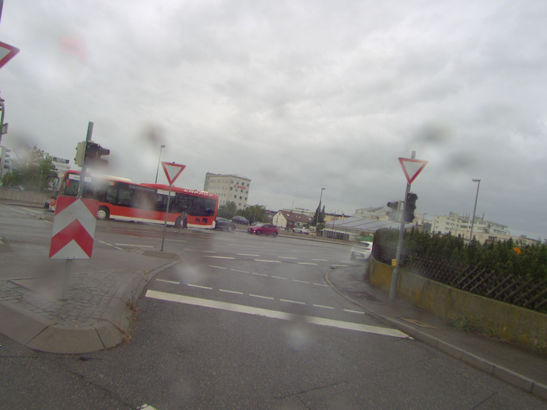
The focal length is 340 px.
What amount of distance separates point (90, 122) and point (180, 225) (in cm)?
1669

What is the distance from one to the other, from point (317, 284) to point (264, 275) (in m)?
1.77

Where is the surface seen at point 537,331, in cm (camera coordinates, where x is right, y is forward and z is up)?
(477, 632, -222)

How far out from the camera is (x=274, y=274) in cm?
1158

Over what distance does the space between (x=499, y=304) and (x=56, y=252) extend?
10.3 meters

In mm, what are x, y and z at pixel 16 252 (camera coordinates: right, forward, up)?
(-6112, 7673, -1081)

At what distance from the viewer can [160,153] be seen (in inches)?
434

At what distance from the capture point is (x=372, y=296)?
12788mm

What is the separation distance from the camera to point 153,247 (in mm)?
13046

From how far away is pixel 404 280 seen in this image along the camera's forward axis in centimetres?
1042

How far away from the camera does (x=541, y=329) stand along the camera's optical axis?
6272 mm

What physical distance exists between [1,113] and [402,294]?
35.5ft

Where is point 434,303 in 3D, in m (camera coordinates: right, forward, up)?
(4.02, 8.63, -2.37)

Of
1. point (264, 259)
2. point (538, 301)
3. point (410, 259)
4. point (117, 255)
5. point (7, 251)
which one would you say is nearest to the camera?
point (538, 301)

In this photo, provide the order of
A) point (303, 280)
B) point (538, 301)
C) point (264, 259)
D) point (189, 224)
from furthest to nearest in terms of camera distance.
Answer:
point (189, 224)
point (264, 259)
point (303, 280)
point (538, 301)

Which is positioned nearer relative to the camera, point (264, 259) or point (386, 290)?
point (386, 290)

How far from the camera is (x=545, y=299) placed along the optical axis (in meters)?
6.40

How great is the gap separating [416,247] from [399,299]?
159 cm

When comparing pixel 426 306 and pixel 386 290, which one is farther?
pixel 386 290

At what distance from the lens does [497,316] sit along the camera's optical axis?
7.02 m

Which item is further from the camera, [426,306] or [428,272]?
[428,272]

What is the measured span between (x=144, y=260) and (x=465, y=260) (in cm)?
839

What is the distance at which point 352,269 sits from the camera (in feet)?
59.8
